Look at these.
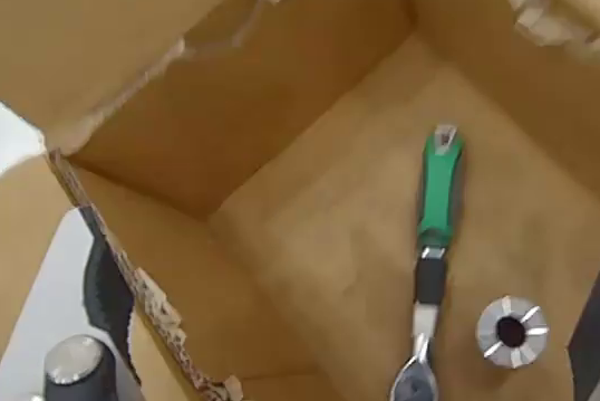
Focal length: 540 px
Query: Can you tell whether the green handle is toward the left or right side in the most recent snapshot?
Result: right
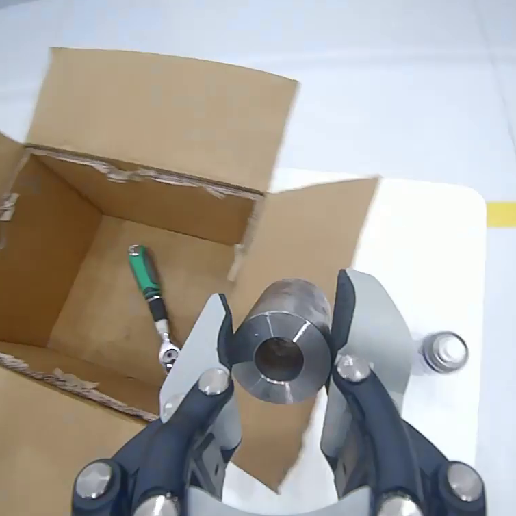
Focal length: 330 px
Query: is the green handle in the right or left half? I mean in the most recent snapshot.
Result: left
